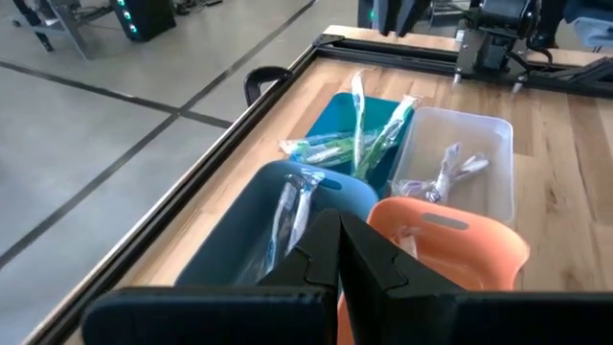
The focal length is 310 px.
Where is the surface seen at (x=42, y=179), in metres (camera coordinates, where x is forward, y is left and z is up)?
(1.746, 1.512, -0.026)

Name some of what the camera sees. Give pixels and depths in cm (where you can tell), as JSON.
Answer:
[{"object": "clear bin", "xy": [448, 172]}, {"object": "dark grey bin", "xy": [228, 228], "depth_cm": 33.0}, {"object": "teal bin", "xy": [379, 110], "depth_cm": 48.0}]

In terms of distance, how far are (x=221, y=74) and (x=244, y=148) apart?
2.21 metres

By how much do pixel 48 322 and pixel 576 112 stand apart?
0.80 metres

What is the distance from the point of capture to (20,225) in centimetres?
151.9

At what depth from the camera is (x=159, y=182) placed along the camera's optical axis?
5.476 ft

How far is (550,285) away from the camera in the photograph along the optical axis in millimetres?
328

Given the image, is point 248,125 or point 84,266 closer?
point 248,125

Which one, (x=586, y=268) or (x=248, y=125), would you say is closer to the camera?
(x=586, y=268)

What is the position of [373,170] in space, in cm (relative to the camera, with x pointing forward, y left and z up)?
(46.3, -9.6, 0.7)

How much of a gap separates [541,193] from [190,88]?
2.42m

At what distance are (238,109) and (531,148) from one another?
74.07 inches

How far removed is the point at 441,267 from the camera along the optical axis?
1.123 feet

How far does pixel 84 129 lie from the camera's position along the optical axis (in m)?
2.08

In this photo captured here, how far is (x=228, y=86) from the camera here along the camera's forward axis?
2.36 meters

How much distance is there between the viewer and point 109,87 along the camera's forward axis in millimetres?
2487

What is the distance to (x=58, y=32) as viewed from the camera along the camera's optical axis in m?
2.98

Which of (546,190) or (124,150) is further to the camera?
(124,150)
